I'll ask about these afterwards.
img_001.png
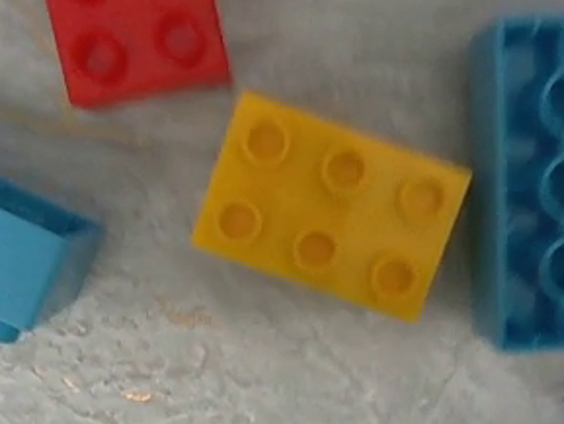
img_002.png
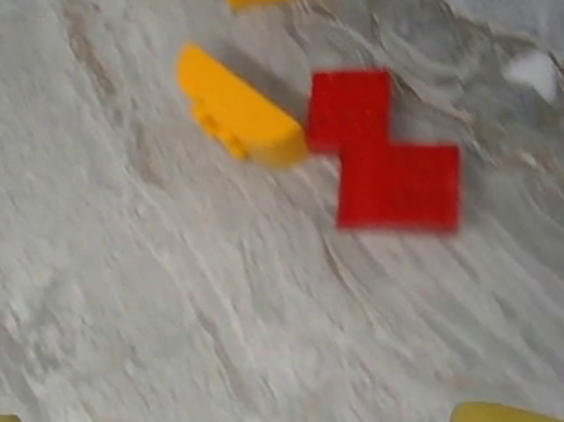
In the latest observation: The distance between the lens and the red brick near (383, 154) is 27.9 cm.
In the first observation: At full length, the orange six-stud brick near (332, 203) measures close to 4.7 cm.
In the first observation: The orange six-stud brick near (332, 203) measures 3.1 cm across.
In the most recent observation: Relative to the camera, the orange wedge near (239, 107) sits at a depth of 28.7 cm.
